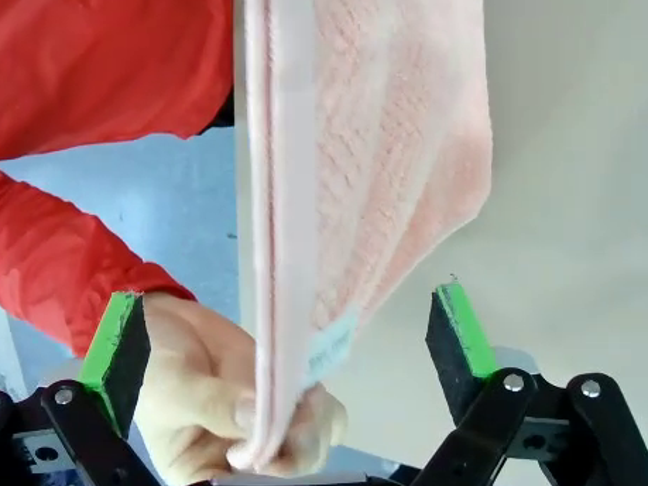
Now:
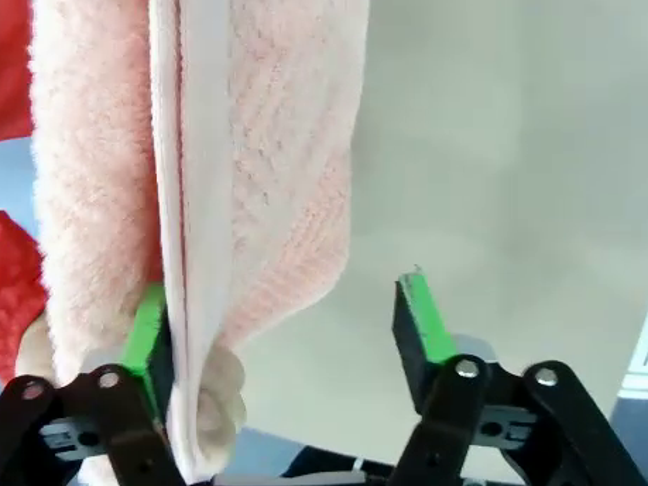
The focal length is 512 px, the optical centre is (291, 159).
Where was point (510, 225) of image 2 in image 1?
[565, 234]
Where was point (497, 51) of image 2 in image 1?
[549, 60]
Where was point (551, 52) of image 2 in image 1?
[602, 60]
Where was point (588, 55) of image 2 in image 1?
[638, 62]
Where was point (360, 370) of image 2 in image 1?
[418, 377]
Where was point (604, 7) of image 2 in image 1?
out of view
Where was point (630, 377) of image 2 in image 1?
out of view
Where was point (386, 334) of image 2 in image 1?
hidden
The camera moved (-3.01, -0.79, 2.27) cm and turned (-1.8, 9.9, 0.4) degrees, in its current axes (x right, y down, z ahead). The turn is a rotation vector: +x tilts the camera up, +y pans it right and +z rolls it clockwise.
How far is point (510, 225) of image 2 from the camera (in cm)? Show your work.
Same point in image 1: (565, 234)
Lens distortion: too large to triangulate
Depth by eye ≈ 50.0 cm
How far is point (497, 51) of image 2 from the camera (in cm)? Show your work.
Same point in image 1: (549, 60)
Lens distortion: too large to triangulate
Depth by eye ≈ 47.1 cm
